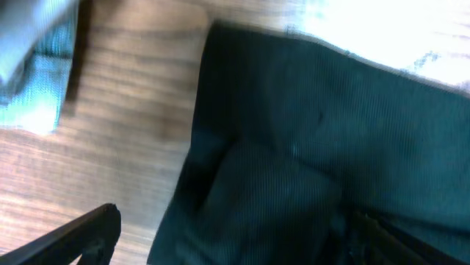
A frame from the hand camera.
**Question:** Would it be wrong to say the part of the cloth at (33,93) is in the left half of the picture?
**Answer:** no

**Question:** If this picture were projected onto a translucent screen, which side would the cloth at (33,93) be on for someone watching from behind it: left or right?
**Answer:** right

